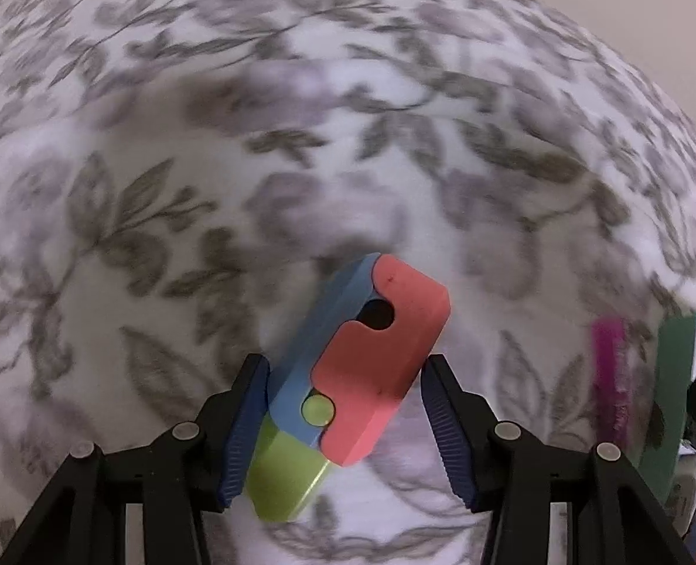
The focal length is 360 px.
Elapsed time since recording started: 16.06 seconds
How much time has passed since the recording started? 16.06 seconds have passed since the recording started.
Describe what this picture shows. A black two-fingered gripper is positioned around a red, blue and green plastic object on fabric printed with flowers and leaves, with a few other items at the right edge.
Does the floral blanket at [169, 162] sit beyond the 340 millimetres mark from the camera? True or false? False.
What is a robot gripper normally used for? Grasping and holding objects
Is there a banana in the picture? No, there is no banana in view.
